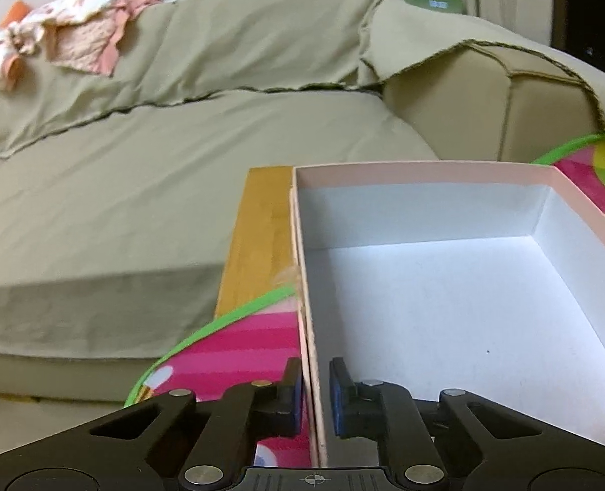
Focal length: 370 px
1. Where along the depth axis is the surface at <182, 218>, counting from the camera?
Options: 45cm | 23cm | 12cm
45cm
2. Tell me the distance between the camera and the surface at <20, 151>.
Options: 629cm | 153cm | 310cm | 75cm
75cm
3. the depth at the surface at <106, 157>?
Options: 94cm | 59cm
59cm
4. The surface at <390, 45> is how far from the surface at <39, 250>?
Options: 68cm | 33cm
68cm
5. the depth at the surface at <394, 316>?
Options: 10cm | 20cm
20cm
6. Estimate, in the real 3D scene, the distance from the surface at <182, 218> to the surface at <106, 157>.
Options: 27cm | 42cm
27cm
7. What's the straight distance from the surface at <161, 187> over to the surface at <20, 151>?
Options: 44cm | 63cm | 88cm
63cm
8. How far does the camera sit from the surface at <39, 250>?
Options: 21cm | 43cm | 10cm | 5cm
43cm
